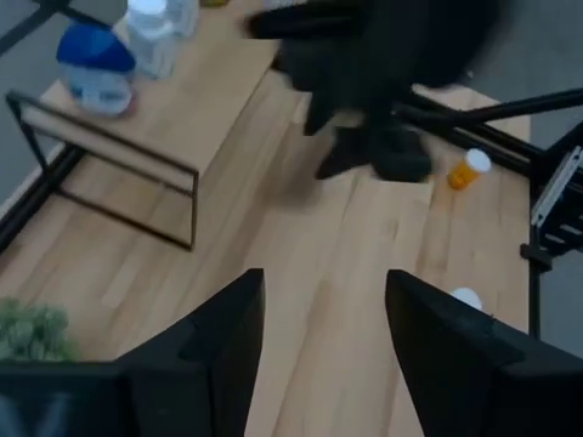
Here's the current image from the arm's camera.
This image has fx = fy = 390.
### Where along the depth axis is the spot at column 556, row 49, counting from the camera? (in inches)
109.6 inches.

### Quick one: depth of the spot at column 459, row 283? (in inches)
24.5 inches.

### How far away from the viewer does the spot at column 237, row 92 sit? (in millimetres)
493 millimetres.

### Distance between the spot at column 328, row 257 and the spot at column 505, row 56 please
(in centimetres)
264.7 centimetres.

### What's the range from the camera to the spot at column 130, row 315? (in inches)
18.9 inches.

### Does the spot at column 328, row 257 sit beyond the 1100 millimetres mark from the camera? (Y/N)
N.

